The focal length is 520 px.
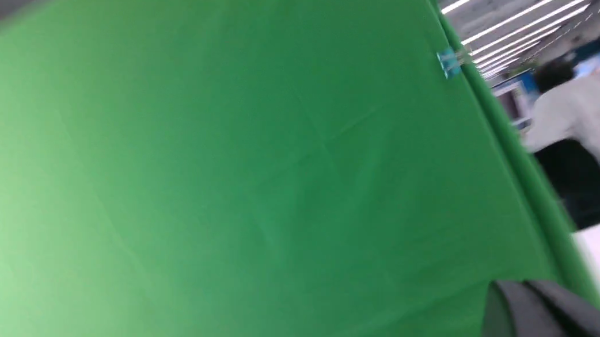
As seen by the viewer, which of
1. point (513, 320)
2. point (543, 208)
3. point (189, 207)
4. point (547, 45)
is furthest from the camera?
point (547, 45)

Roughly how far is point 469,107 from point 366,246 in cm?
17.1

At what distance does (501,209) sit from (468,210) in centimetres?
3.1

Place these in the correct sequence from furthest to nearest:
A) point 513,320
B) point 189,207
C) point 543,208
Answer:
point 189,207 → point 543,208 → point 513,320

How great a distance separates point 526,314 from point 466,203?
42.8 centimetres

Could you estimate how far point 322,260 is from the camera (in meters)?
0.538

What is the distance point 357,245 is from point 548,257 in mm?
183

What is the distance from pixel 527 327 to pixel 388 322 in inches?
17.98

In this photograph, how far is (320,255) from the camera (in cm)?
53.9

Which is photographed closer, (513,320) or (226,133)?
(513,320)

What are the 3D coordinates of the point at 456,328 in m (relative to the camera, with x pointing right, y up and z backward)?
(0.155, -0.159, -0.507)

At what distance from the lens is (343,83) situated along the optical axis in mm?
528

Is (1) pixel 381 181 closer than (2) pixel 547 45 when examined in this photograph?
Yes

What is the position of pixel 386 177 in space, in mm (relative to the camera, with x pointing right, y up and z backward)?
(87, -9, -520)

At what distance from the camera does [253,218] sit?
55.9 cm

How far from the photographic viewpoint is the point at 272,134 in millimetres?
548

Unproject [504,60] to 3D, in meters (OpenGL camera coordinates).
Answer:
(1.519, 0.809, -3.837)

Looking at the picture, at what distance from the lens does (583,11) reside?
3573 millimetres

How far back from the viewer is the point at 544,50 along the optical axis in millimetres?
3730

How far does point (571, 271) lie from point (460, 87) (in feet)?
0.652

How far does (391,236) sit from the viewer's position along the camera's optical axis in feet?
1.707

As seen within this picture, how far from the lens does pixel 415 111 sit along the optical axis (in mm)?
513
